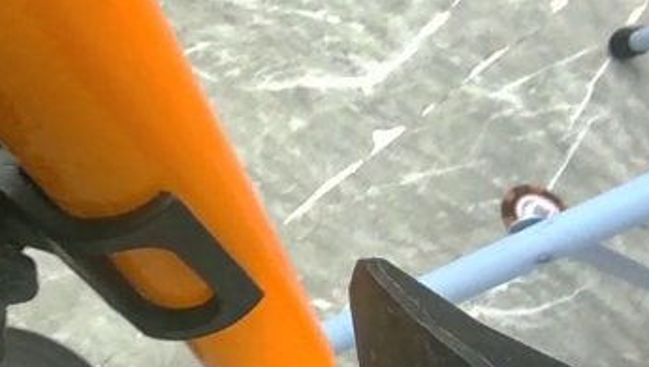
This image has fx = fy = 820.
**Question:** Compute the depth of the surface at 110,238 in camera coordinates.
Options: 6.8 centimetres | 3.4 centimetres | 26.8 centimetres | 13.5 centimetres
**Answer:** 13.5 centimetres

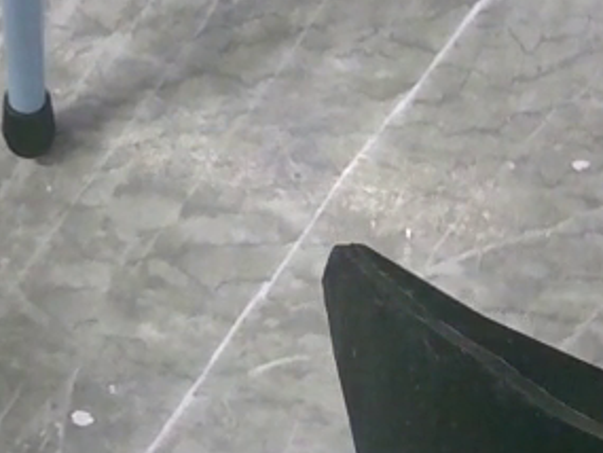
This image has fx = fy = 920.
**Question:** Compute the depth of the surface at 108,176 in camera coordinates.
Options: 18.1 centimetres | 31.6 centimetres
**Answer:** 31.6 centimetres

